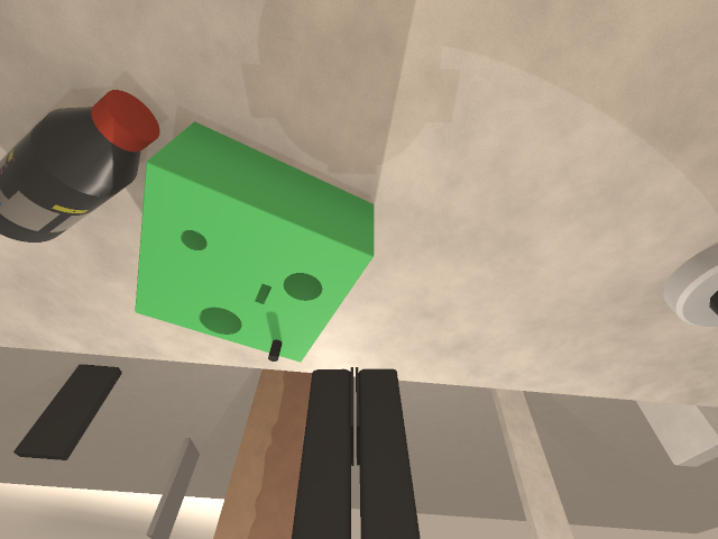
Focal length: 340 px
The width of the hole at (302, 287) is 1.0 in.
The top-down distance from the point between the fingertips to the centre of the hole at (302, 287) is 2.3 in.
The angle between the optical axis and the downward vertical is 41 degrees.
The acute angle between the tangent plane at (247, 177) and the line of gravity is 0 degrees.
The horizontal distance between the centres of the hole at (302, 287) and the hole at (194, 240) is 2.8 in.
